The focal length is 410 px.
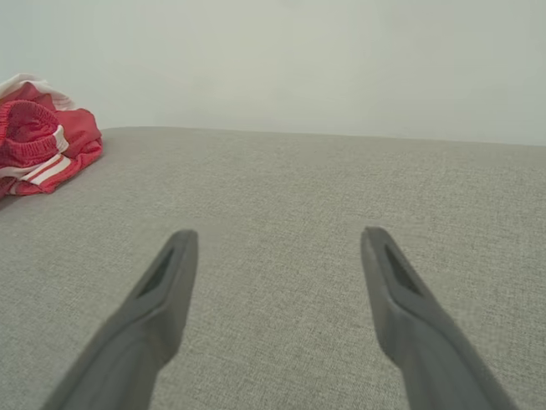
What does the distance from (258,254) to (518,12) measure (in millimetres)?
421

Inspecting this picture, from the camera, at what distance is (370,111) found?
59.3cm

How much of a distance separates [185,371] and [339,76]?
493mm

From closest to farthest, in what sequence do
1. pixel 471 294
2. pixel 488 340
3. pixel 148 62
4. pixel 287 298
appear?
pixel 488 340 → pixel 471 294 → pixel 287 298 → pixel 148 62

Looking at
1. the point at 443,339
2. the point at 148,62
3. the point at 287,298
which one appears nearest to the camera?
the point at 443,339

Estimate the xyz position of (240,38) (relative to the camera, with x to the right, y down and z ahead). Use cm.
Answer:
(-4.9, -25.5, 64.5)

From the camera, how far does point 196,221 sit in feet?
1.042

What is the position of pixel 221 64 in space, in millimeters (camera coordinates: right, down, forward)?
(-82, -230, 685)

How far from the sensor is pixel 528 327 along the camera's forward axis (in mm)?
183

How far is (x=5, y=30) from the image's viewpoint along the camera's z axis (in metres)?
0.922

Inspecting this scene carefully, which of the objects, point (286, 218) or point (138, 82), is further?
point (138, 82)

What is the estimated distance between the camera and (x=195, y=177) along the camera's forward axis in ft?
1.282

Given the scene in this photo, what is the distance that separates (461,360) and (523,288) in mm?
168

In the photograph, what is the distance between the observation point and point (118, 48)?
0.782 metres

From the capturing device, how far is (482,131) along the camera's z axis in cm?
52.8

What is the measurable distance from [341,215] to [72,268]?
0.200 m

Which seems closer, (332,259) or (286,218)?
(332,259)

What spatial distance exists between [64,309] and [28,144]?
24.5 centimetres

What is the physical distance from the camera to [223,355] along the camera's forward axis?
0.683ft

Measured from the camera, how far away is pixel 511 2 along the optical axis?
44.9 centimetres

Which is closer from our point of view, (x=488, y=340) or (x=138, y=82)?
(x=488, y=340)

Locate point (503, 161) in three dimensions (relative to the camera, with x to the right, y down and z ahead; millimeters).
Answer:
(192, -36, 329)

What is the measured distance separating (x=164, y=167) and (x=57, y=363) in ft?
0.781
